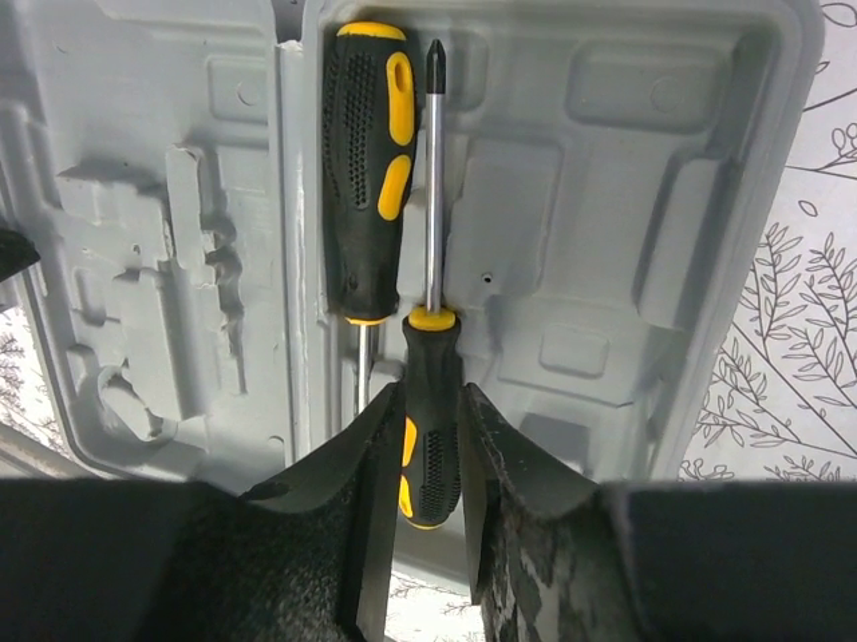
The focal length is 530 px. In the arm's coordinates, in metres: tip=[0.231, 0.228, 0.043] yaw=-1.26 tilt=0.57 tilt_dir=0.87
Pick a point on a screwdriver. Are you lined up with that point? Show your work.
Screwdriver: at (370, 87)
Spot straight below the gripper: (446, 370)
Offset right in the picture ~ -0.020 m
Offset up in the picture ~ 0.080 m
Picture right, in the arm's axes = (cos(yaw), sin(yaw)) = (cos(-1.26), sin(-1.26)) = (0.306, -0.952)
Picture up, in the arm's axes = (-sin(yaw), cos(yaw)) = (0.952, 0.306)
Move = offset right * picture right + offset up * picture up = -0.020 * (0.306, -0.952) + 0.080 * (0.952, 0.306) = (0.070, 0.044) m
Target = tip + move = (0.231, 0.228) + (0.070, 0.044) = (0.301, 0.272) m
Length of the move = sqrt(0.070**2 + 0.044**2) = 0.083 m
Lined up (within 0.02 m)? 0.083 >= 0.02, so no
